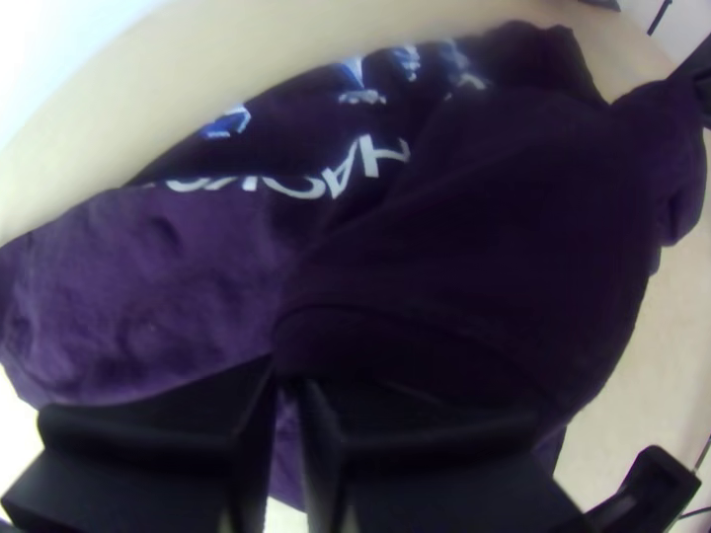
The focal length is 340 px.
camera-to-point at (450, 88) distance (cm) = 16.8
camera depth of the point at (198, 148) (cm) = 16.0
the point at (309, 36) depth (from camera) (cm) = 23.7
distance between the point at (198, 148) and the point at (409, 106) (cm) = 11.2
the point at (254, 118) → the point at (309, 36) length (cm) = 14.2
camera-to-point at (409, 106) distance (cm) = 15.9
